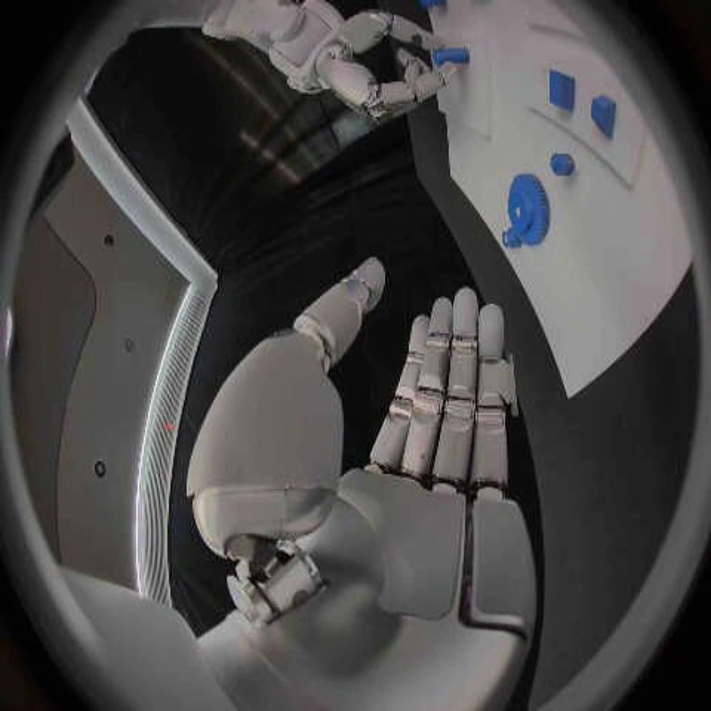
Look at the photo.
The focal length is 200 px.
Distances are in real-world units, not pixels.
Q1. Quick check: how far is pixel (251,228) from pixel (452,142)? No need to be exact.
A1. The straight-line distance between pixel (251,228) and pixel (452,142) is 161 cm.

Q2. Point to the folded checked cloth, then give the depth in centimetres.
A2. This photo doesn't show any folded checked cloth.

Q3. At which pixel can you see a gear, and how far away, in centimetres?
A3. (522,205), 13 cm

